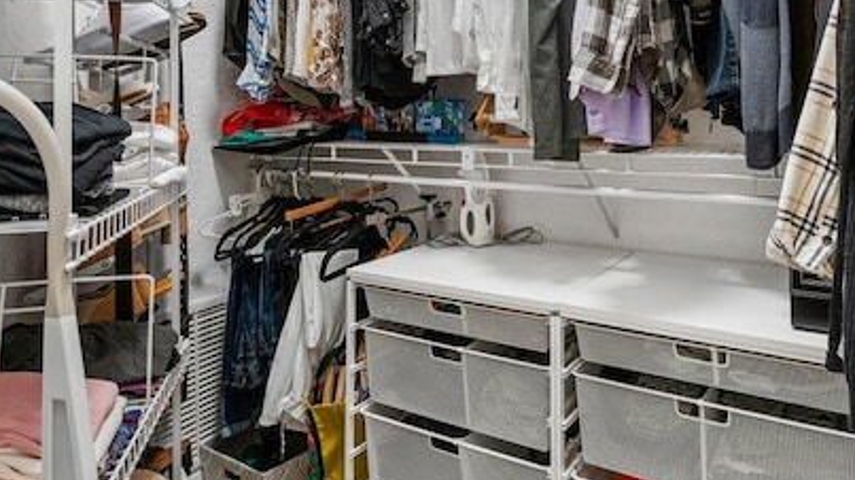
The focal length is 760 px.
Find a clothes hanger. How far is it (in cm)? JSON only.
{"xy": [334, 202], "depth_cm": 195.7}
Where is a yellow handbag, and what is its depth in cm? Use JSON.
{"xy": [332, 470], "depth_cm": 168.5}
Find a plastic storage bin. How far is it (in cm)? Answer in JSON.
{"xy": [726, 453], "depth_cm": 122.1}
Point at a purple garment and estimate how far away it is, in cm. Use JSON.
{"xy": [635, 98], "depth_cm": 139.7}
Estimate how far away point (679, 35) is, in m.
1.347
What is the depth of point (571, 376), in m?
1.370
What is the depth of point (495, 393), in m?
1.427
